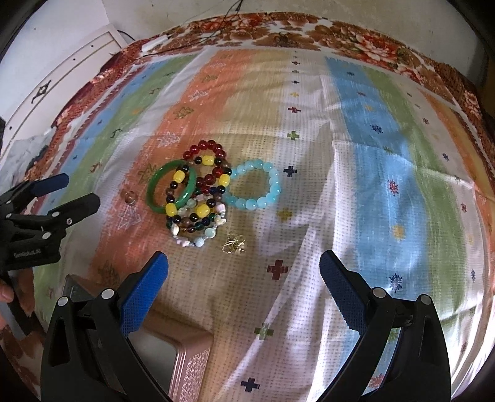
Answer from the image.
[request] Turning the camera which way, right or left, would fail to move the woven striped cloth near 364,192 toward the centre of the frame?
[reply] left
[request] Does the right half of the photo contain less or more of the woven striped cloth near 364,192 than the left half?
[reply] more
